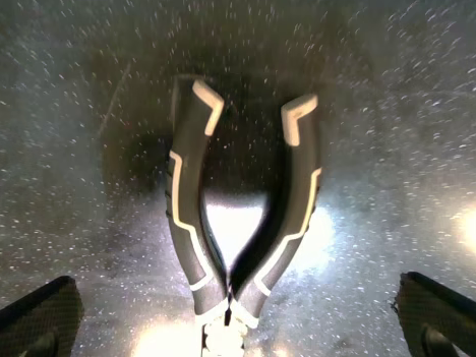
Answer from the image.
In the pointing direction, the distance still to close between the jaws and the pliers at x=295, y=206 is 4 centimetres.
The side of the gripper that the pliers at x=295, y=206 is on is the right.
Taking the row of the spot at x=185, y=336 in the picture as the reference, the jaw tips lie above it.
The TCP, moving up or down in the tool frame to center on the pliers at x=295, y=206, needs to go 1 centimetre up.
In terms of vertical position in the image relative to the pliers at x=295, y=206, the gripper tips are further down.
